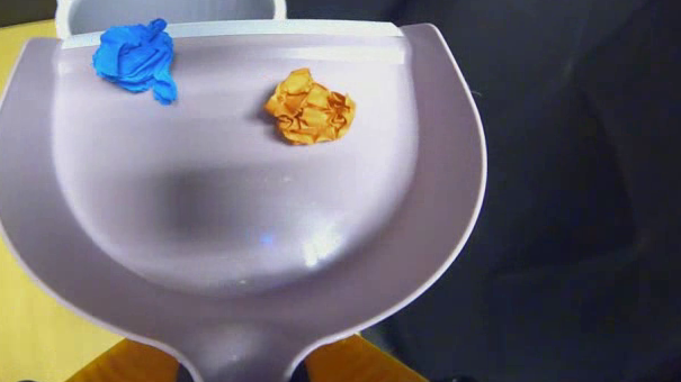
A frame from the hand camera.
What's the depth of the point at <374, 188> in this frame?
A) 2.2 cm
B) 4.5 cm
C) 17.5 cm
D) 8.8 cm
C)

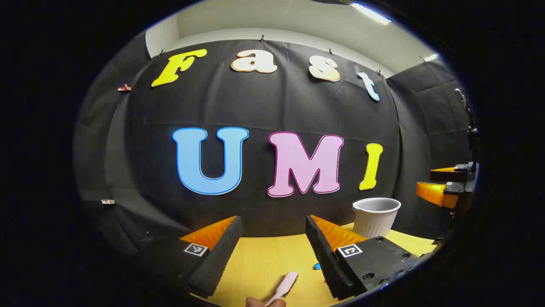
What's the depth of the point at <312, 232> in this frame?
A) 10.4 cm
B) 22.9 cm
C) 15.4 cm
A)

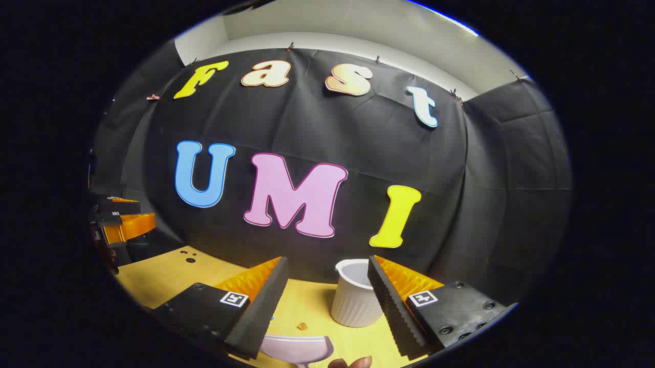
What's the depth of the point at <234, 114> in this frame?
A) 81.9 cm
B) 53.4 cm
B)

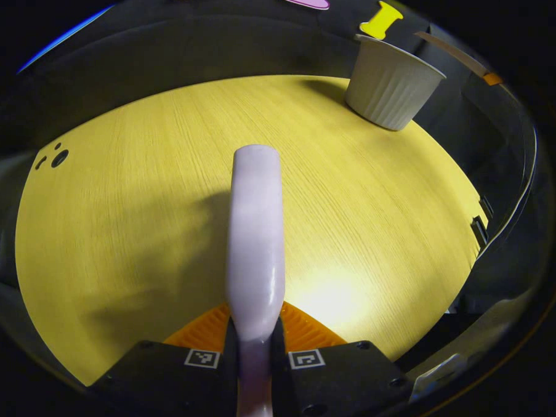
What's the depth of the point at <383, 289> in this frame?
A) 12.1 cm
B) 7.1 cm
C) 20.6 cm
C)

